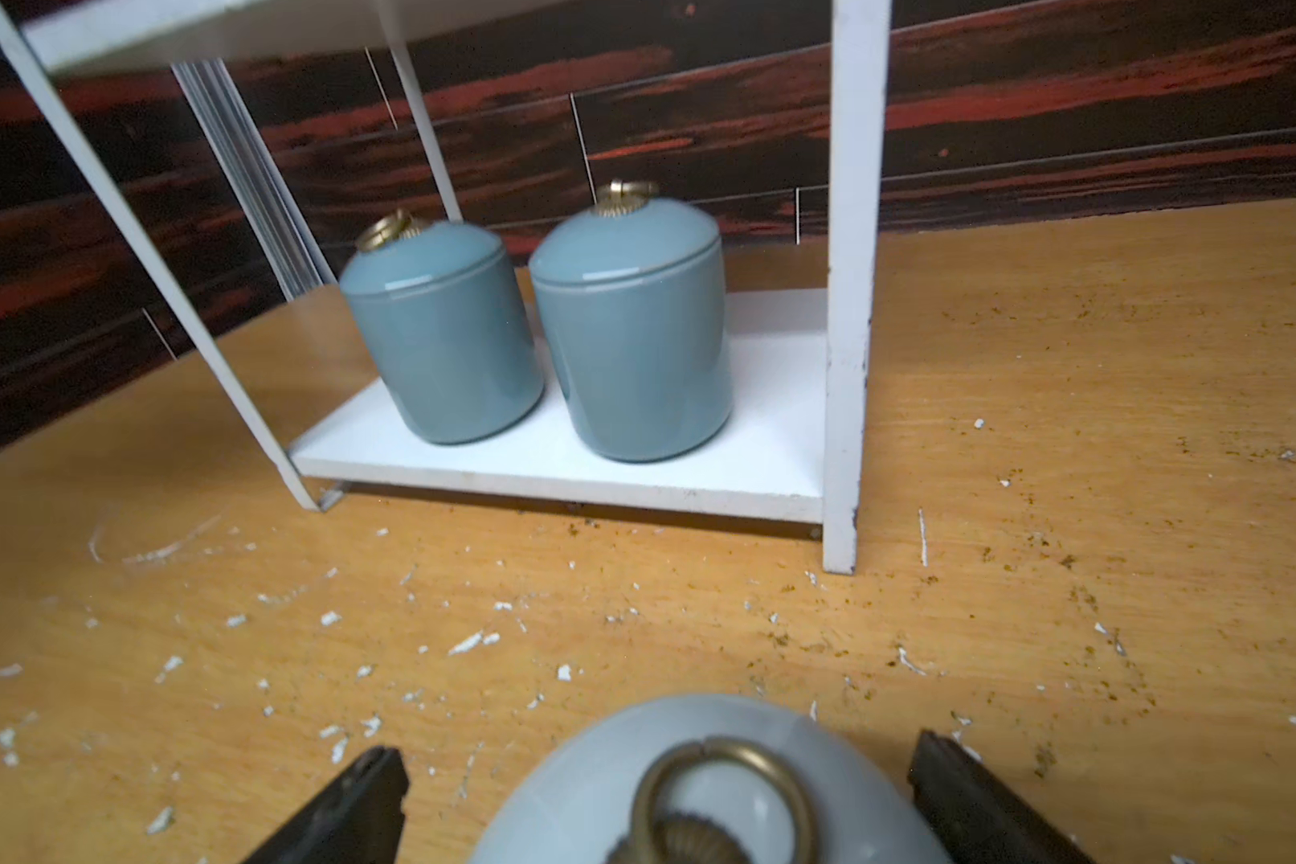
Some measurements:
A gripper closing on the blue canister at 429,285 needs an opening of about 72 mm.
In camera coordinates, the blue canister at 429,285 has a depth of 228 mm.
